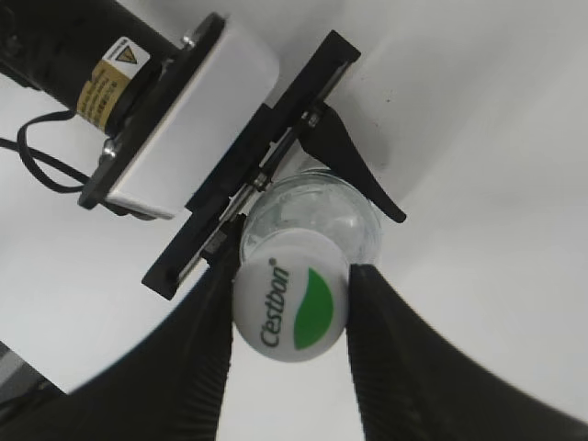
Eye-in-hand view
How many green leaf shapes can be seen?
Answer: Just one
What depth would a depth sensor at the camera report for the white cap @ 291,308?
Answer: The camera is 10.2 centimeters from the white cap @ 291,308.
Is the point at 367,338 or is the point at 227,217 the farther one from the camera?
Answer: It would be the point at 227,217.
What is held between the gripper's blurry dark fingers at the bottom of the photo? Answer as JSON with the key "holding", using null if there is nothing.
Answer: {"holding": "a clear bottle with a white cap"}
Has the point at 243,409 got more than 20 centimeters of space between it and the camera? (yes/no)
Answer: yes
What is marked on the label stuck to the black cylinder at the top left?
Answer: The label has a triangular warning symbol and some small printed text.
